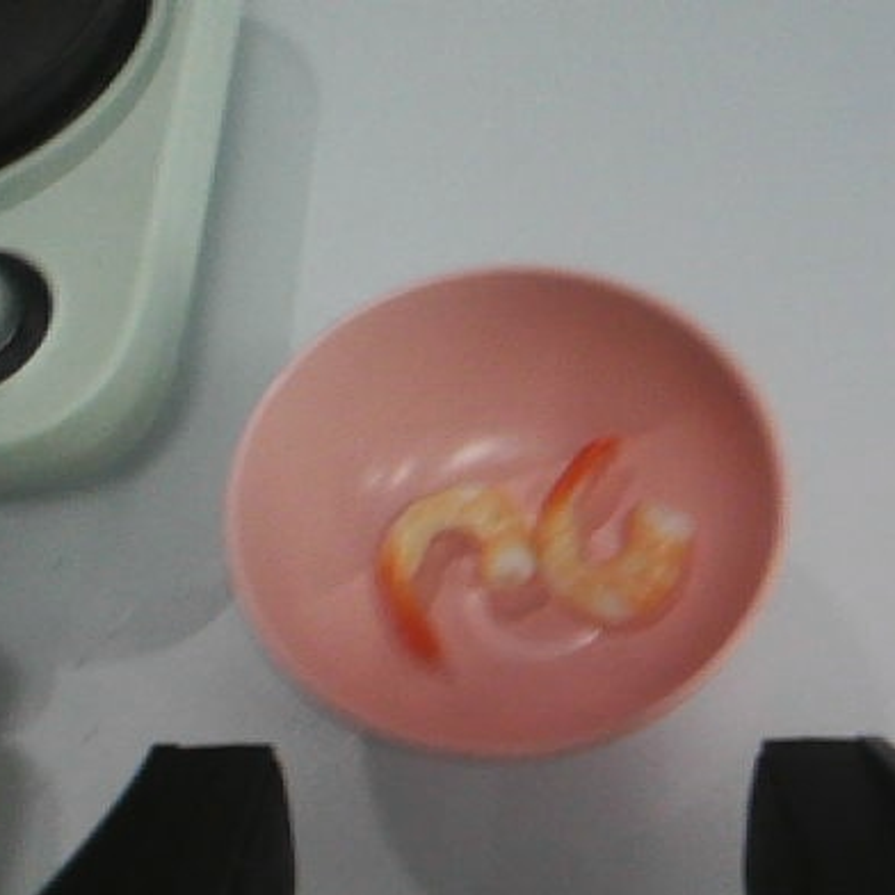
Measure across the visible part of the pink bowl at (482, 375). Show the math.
Actual span ≈ 13.2 cm
Edge pixels: (227, 513), (784, 513)
Span in the image = 784 - 227 = 557 px
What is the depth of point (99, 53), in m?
0.343
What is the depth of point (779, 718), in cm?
29.3
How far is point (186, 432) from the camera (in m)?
0.360
